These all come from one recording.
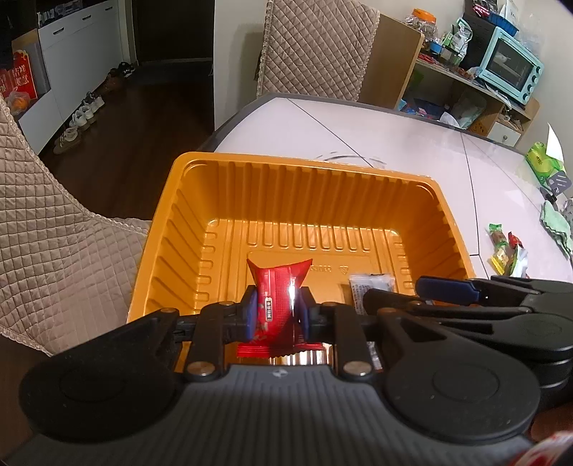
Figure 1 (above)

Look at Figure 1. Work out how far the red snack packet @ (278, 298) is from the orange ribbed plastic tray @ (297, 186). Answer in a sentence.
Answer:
The distance of the red snack packet @ (278, 298) from the orange ribbed plastic tray @ (297, 186) is about 5.4 inches.
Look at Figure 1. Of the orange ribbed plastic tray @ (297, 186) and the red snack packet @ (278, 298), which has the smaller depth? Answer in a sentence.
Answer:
Between the orange ribbed plastic tray @ (297, 186) and the red snack packet @ (278, 298), the one more in the foreground is the red snack packet.
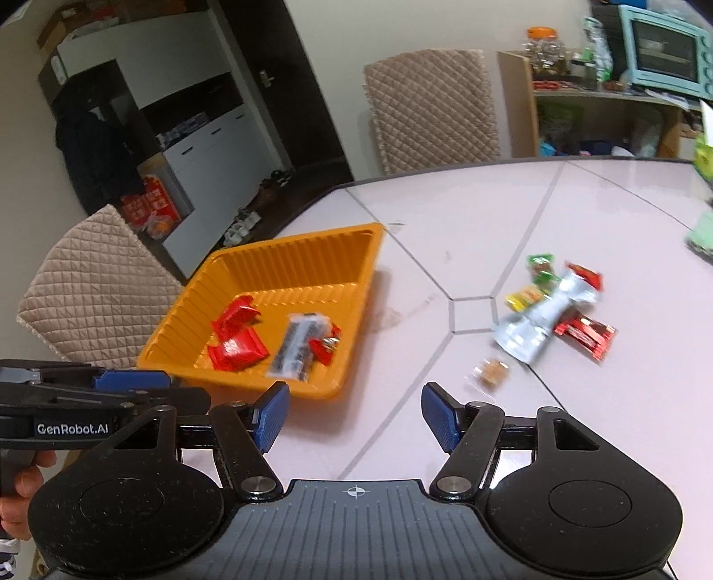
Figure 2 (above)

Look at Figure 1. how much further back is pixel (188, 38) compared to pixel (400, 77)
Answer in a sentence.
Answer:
Along the optical axis, pixel (188, 38) is offset behind pixel (400, 77) by 48.9 inches.
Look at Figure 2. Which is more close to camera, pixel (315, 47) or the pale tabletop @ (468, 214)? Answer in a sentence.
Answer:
The nearer to the camera, of pixel (315, 47) and the pale tabletop @ (468, 214), is the pale tabletop @ (468, 214).
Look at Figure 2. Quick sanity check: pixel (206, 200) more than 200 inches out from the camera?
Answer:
no
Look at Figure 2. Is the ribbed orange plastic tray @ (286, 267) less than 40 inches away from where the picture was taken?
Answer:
yes
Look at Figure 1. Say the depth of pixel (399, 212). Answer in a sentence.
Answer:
The range from the camera to pixel (399, 212) is 10.9 inches.
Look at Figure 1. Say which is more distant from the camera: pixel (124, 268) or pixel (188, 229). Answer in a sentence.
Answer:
Of pixel (124, 268) and pixel (188, 229), the more distant from the viewpoint is pixel (124, 268).
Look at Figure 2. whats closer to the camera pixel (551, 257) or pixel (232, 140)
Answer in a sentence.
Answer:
Weighing pixel (551, 257) against pixel (232, 140) for camera distance, the nearer is pixel (551, 257).
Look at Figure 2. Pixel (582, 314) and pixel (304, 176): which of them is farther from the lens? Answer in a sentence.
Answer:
Between pixel (304, 176) and pixel (582, 314), the one that lies farther from the camera is pixel (304, 176).
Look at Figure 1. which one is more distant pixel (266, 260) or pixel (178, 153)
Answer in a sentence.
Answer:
Out of pixel (266, 260) and pixel (178, 153), the one further from the camera is pixel (178, 153).
